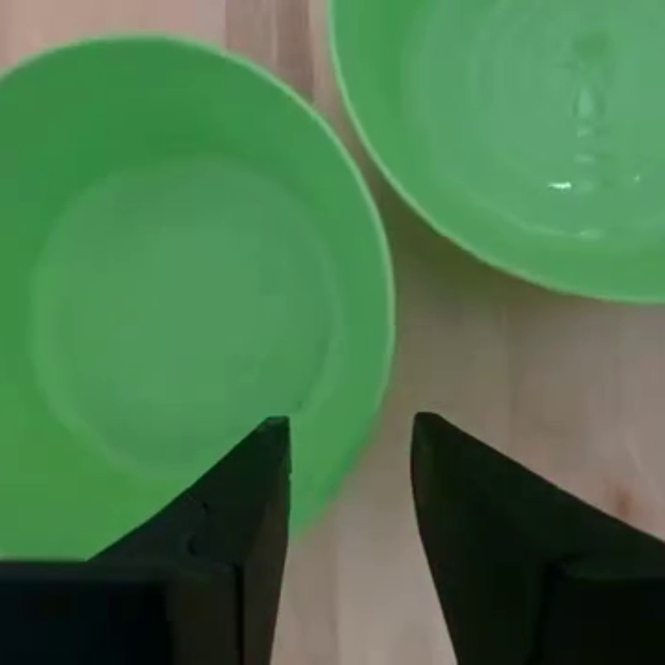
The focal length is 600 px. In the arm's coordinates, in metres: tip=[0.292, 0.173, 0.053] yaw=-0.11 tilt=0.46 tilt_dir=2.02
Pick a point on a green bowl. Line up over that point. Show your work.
Green bowl: at (133, 298)
Where the gripper would land: (377, 414)
Gap right in the picture ≈ -0.064 m
Gap up in the picture ≈ 0.030 m
Picture right, in the arm's axes = (cos(yaw), sin(yaw)) = (cos(-0.11), sin(-0.11)) = (0.994, -0.110)
Picture up, in the arm's axes = (-sin(yaw), cos(yaw)) = (0.110, 0.994)
Move = gap right · picture right + gap up · picture up = -0.064 · (0.994, -0.110) + 0.030 · (0.110, 0.994) = (-0.060, 0.037) m
Target = tip + move = (0.292, 0.173) + (-0.060, 0.037) = (0.232, 0.210) m
Length of the move = √((-0.060)² + 0.037²) = 0.070 m
Already lined up (within 0.02 m)? 0.070 ≥ 0.02, so no
